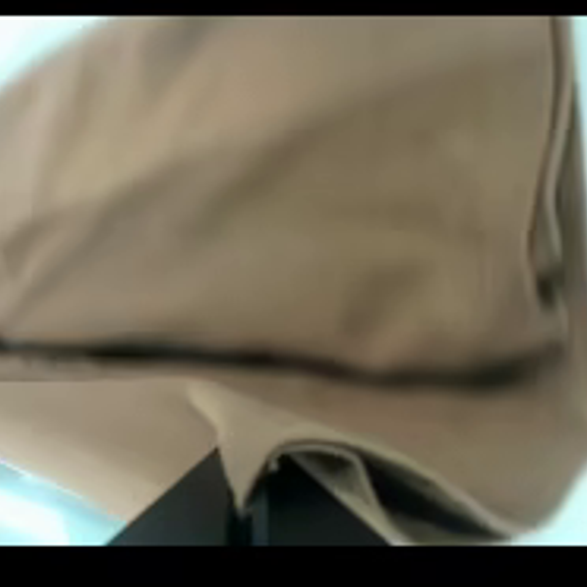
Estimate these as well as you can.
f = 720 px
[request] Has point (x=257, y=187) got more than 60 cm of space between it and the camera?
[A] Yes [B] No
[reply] [B] No
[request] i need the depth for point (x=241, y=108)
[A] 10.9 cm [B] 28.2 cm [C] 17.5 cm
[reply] [B] 28.2 cm
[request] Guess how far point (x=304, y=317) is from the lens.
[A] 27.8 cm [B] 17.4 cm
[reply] [A] 27.8 cm
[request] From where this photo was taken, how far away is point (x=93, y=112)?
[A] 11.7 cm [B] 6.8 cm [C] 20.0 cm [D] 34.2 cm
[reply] [D] 34.2 cm
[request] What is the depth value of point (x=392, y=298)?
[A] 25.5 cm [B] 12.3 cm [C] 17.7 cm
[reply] [A] 25.5 cm
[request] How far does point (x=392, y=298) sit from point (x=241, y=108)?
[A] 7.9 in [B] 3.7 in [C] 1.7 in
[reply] [B] 3.7 in
